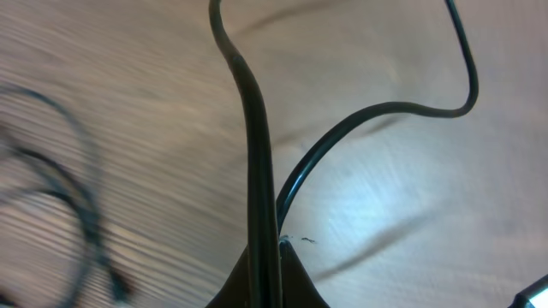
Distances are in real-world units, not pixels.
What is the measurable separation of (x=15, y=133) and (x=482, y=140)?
40.7cm

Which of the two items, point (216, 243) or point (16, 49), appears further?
point (16, 49)

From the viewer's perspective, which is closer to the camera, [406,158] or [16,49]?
[406,158]

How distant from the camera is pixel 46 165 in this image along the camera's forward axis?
9.49 inches

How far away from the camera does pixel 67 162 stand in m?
0.241

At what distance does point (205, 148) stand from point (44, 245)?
6.29 inches

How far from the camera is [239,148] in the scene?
237mm

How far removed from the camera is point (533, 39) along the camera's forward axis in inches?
9.50

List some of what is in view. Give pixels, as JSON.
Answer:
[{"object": "held cable", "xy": [255, 128]}]

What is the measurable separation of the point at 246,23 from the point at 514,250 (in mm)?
295

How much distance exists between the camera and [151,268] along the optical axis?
228 mm

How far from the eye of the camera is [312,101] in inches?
9.47

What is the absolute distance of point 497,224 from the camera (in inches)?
8.84

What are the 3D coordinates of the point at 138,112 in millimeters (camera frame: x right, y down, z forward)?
(-120, -37, 244)

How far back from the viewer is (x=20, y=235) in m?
0.235

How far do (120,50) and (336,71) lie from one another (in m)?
0.197

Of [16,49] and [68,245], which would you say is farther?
[16,49]

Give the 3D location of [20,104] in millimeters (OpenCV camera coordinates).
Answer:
(-229, -45, 248)
